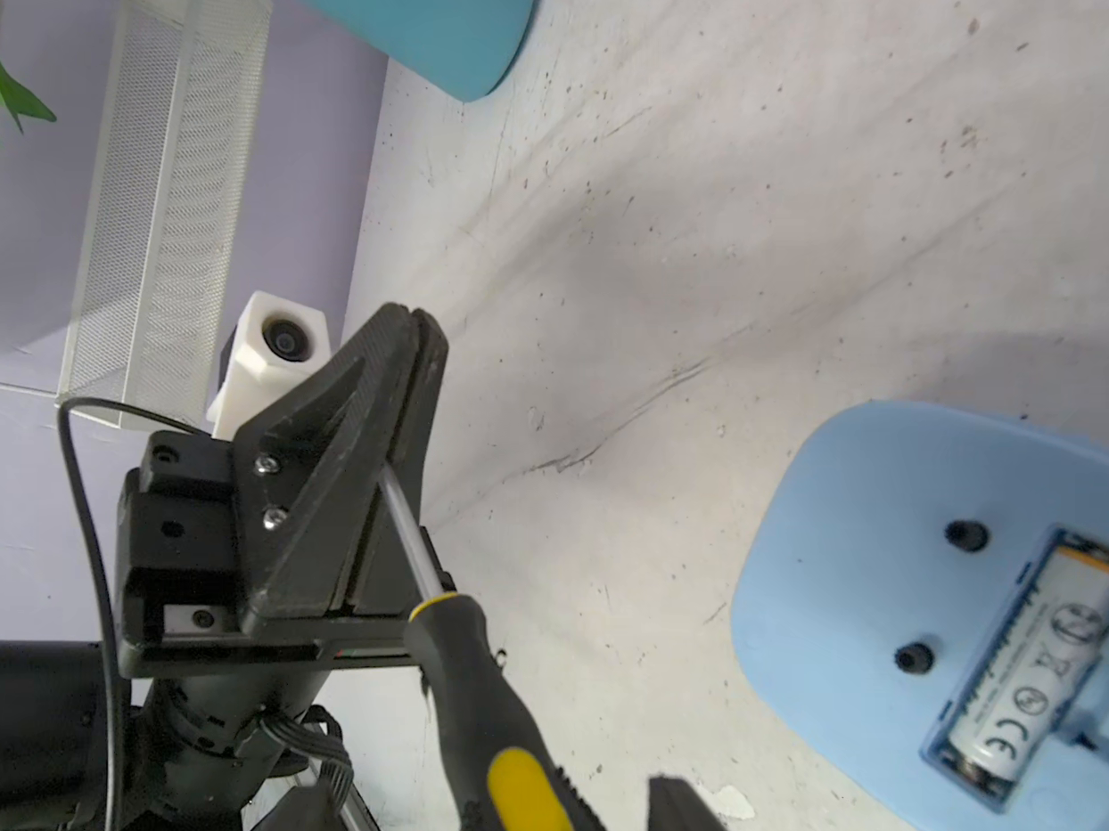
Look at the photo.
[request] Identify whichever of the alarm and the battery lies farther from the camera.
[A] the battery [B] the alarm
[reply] B
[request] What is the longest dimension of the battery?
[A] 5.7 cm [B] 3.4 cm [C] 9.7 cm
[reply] A
